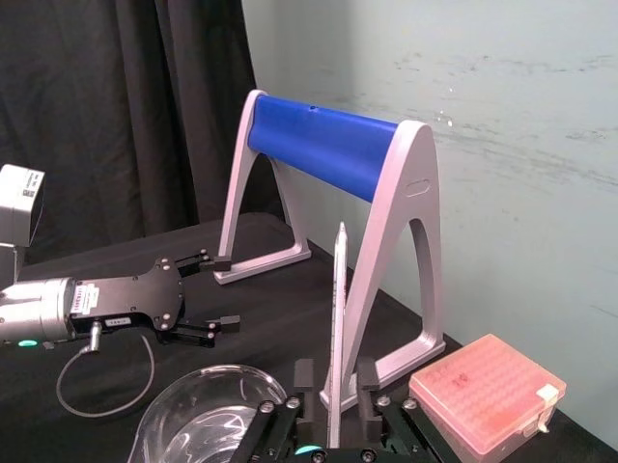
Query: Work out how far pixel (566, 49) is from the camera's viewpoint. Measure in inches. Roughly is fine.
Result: Somewhere near 20 in.
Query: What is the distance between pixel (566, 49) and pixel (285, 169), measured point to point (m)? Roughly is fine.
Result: Approximately 0.42 m.
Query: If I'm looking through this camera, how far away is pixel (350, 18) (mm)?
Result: 857 mm or so.
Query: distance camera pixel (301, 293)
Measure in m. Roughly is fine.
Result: Pixel (301, 293) sits about 0.56 m away.
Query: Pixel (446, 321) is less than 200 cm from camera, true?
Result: yes
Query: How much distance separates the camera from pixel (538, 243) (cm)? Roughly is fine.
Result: The camera is 62 cm from pixel (538, 243).
